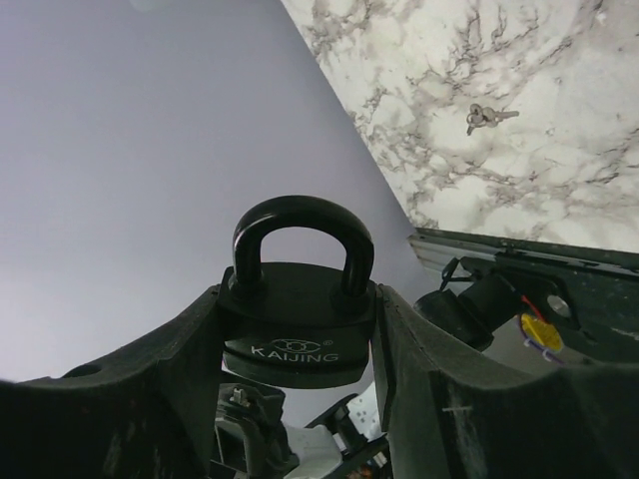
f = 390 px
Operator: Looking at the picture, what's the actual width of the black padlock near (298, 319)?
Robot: 5.2 centimeters
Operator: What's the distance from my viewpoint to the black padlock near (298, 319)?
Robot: 12.2 centimeters
